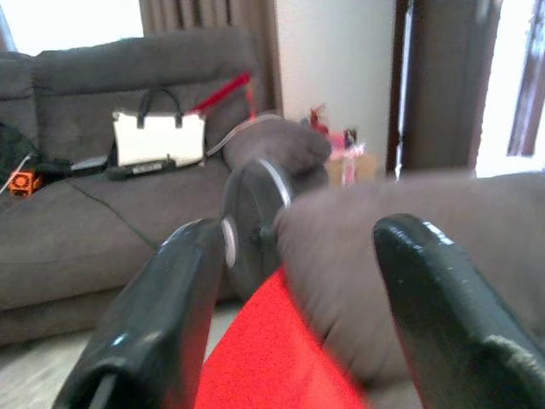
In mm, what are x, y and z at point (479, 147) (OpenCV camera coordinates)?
(749, -185, 1238)

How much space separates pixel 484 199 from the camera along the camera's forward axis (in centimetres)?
47.3

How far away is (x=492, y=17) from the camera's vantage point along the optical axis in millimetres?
1107

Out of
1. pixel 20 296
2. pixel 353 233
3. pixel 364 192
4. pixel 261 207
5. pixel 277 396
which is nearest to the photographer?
pixel 277 396

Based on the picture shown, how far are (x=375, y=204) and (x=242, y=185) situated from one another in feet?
1.185

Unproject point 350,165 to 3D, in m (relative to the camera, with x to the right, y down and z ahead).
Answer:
(0.276, -0.119, 1.220)

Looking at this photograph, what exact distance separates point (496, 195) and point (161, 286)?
1.762ft

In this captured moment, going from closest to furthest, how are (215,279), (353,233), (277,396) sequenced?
(215,279), (277,396), (353,233)

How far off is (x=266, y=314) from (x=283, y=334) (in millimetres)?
50

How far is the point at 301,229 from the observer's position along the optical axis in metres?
0.448

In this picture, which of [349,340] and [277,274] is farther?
[277,274]

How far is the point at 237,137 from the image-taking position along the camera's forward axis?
120.3cm

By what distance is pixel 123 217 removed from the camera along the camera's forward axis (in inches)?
35.70

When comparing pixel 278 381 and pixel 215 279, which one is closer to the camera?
pixel 215 279

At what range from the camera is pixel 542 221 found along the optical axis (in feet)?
1.491

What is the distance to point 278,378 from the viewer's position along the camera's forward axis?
0.360 metres

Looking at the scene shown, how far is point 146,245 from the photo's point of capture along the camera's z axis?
90.4 centimetres

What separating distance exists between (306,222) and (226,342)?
0.652 feet

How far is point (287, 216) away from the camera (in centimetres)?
48.9

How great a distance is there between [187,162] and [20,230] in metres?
0.500

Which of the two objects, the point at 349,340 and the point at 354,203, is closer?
the point at 349,340

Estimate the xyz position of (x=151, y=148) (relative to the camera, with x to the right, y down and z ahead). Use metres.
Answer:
(-0.407, -0.169, 1.154)

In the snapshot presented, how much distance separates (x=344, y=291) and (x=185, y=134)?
0.958m
